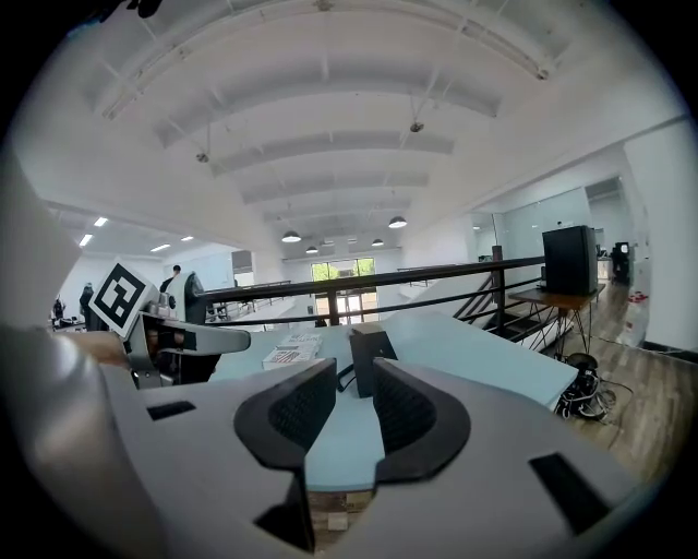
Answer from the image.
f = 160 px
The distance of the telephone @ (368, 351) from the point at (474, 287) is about 9.9 ft.
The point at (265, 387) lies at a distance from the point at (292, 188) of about 16.4 ft.
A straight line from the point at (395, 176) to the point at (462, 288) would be 11.1 ft long.
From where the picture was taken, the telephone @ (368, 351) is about 1.5 ft away.
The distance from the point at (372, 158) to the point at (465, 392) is 14.5 ft.
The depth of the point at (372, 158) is 11.1 ft.
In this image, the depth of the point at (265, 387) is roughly 0.2 ft.
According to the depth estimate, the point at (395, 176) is 13.1 ft from the camera.
